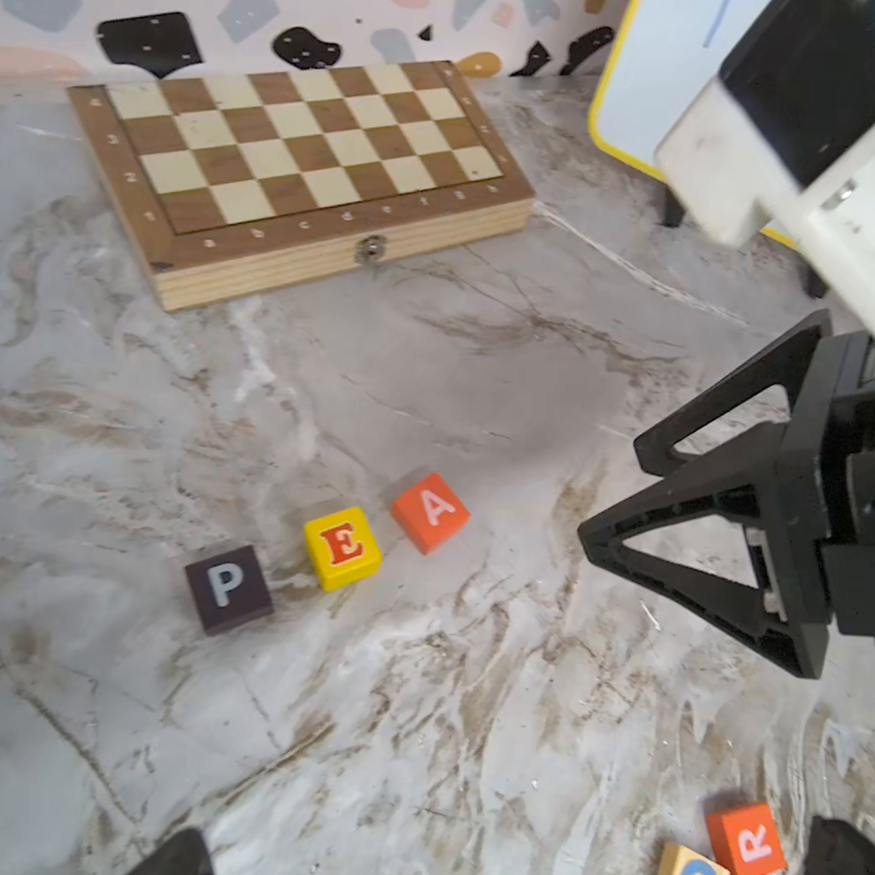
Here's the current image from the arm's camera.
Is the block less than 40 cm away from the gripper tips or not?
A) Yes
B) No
A)
